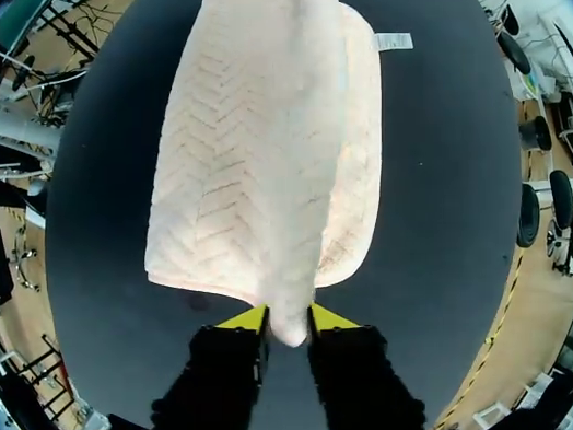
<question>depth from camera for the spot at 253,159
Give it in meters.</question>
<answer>The camera is 0.165 meters from the spot at 253,159.</answer>
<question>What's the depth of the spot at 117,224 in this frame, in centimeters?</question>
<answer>19.9 centimeters from the camera.</answer>
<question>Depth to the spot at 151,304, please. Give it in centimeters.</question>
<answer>19.8 centimeters from the camera.</answer>
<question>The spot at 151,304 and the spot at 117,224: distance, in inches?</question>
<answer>3.6 inches</answer>
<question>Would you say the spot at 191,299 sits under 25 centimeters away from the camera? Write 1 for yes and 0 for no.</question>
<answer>1</answer>
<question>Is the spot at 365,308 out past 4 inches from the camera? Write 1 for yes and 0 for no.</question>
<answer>1</answer>
